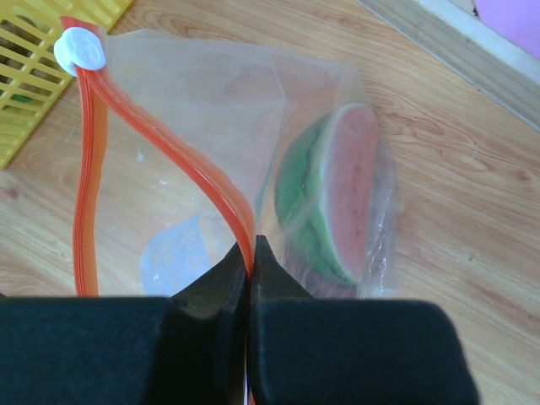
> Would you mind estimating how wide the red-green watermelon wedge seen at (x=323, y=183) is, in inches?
Approximately 3.6 in.
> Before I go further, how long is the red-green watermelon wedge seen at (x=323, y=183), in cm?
Approximately 14.8 cm.
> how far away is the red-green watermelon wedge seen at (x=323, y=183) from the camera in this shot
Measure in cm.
Approximately 28.6 cm.
